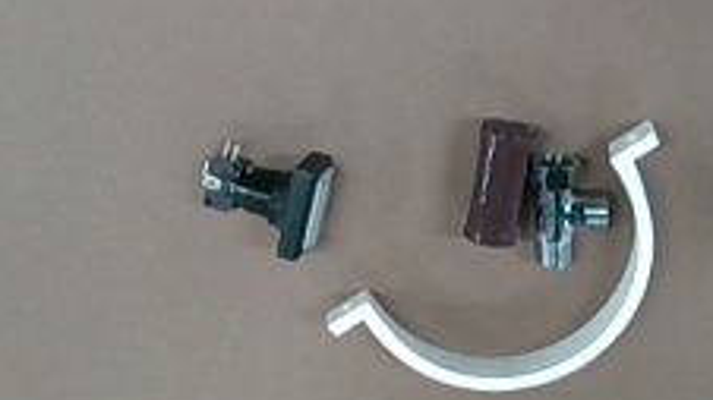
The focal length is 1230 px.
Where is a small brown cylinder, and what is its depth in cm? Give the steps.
Location: (509, 140)
Endpoints: (486, 247), (512, 120)
Size in pixels = sqrt((512 - 486)^2 + (247 - 120)^2) = 130 px
Physical size ≈ 6.7 cm
Depth = focal length * physical size / size in pixels = 1230 * 6.7 / 130 = 63.4 cm
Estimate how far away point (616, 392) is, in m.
0.668
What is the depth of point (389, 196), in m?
0.649
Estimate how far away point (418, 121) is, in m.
0.640
